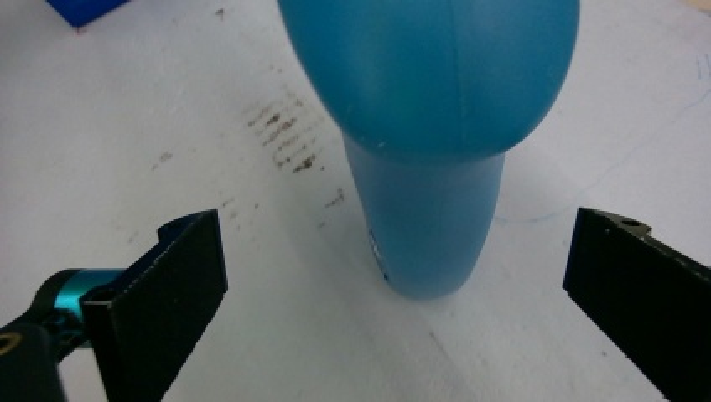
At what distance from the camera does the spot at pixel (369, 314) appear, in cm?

18.8 centimeters

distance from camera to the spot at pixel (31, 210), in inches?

9.8 inches

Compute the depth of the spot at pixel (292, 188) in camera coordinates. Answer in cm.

22.6 centimeters

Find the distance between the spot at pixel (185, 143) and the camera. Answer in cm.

25.3 centimeters

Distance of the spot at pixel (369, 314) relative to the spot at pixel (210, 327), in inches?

3.4 inches

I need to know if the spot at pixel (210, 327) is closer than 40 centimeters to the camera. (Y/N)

Y

